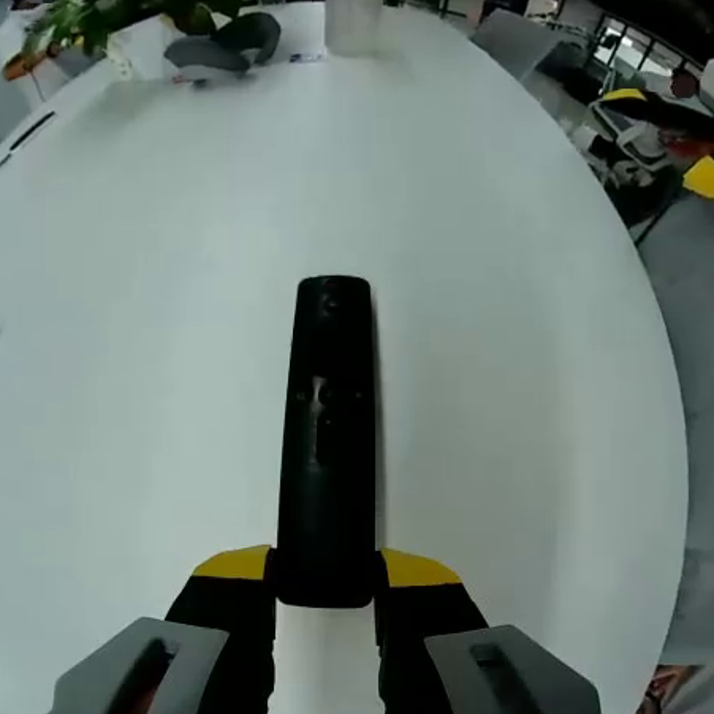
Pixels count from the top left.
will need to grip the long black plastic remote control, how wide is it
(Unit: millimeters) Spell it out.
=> Thirty-five millimetres.
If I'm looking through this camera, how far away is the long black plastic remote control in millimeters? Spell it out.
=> One hundred four millimetres.
